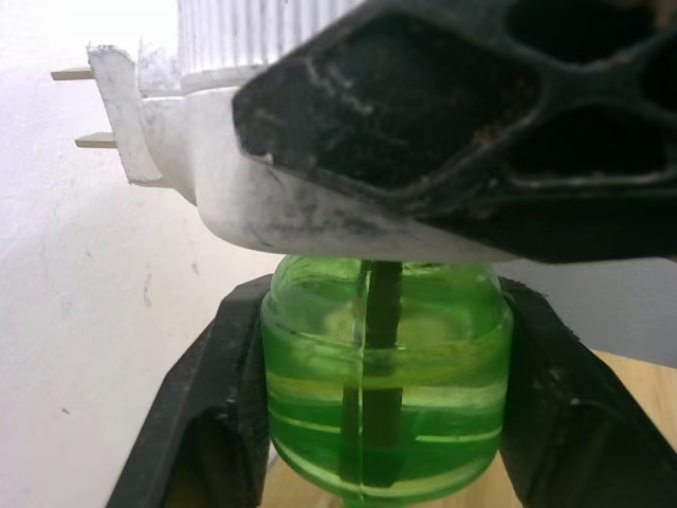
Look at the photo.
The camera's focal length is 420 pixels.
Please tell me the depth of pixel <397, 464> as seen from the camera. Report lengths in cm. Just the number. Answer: 6.3
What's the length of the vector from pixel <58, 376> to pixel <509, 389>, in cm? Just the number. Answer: 25.0
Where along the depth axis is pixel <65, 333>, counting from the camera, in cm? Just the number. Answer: 23.0
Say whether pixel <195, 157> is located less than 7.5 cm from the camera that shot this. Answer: Yes.
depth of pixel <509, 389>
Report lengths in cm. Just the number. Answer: 6.7
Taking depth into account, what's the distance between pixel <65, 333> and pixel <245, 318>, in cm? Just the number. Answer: 21.5
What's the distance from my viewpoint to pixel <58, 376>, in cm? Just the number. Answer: 22.9
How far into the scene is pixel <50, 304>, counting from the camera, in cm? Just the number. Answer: 22.1
